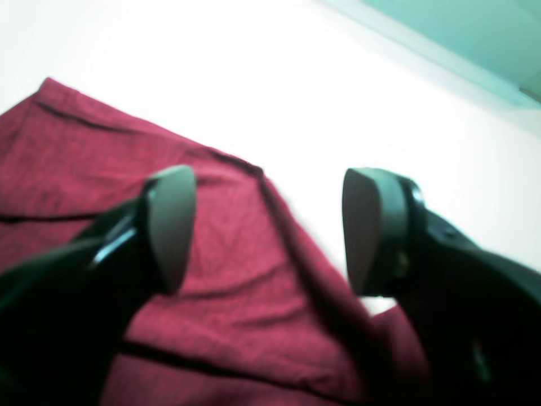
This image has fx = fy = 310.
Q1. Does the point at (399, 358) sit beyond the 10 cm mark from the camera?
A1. yes

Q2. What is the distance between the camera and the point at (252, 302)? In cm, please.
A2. 21.1

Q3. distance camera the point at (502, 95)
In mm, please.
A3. 535

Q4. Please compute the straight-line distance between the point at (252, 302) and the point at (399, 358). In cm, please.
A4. 11.6

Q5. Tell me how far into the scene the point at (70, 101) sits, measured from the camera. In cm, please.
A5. 23.1

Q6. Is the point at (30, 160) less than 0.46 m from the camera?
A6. yes

